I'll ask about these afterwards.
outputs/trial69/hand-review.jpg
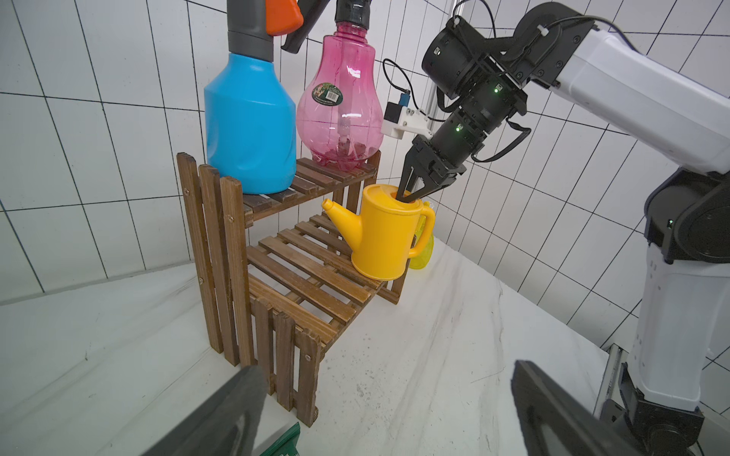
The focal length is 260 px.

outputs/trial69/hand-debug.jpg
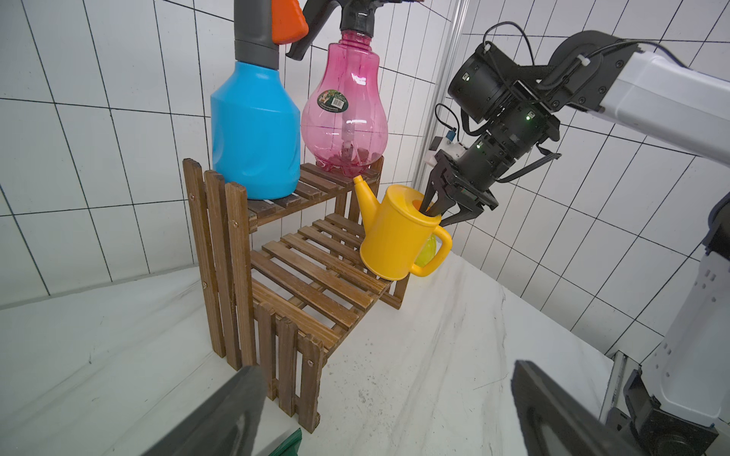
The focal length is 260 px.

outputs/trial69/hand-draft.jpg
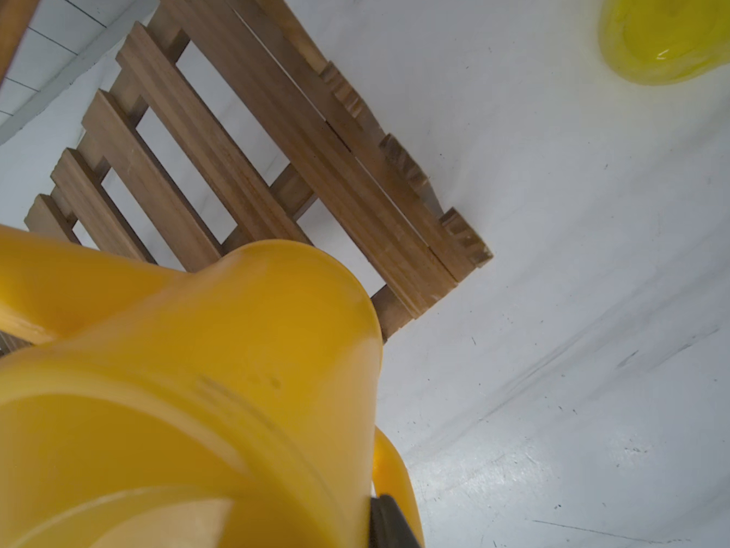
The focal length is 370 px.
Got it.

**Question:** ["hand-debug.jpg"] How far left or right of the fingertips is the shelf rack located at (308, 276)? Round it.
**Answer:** Left 10 centimeters

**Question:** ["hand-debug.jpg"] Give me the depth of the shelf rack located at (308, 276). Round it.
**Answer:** 37 centimeters

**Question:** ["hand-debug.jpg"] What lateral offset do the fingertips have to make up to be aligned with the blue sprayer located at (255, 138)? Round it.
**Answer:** Left 12 centimeters

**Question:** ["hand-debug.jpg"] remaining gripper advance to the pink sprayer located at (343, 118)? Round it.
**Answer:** 32 centimeters

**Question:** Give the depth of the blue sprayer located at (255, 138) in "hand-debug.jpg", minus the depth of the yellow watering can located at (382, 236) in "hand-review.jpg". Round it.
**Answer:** -9 centimeters

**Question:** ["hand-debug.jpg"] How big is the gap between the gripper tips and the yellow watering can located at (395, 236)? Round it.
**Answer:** 26 centimeters

